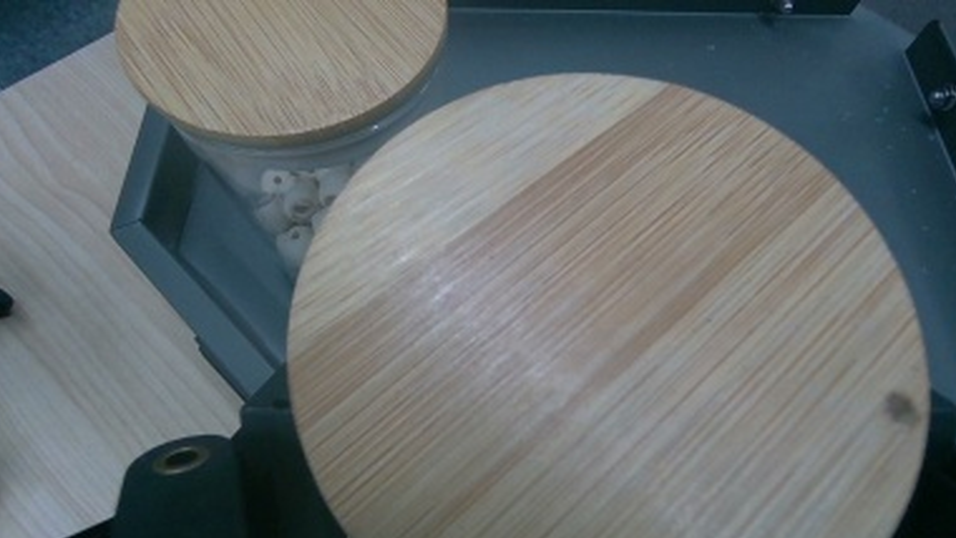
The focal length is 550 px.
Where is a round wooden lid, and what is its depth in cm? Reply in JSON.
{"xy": [270, 71], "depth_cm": 10.8}
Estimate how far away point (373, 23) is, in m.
0.113
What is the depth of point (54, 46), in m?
1.182
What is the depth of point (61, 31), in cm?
119.4
